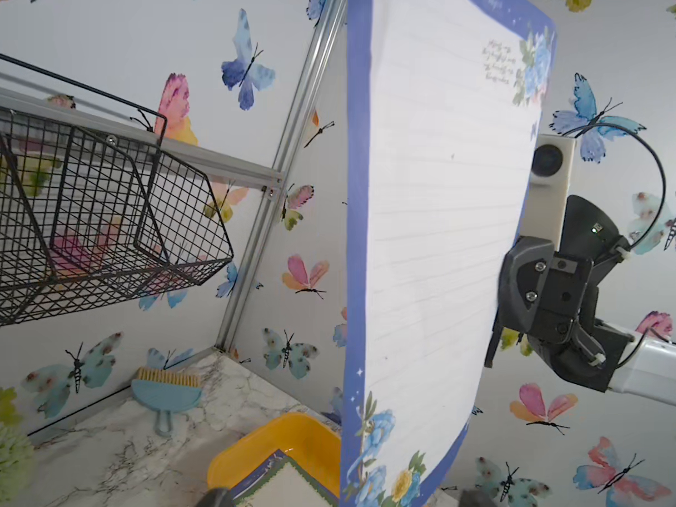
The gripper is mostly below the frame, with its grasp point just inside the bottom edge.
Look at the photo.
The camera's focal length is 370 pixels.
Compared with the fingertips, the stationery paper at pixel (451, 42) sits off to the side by 3.7 cm right.
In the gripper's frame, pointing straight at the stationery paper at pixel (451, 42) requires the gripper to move up.
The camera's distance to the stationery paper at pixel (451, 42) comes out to 12.8 cm.
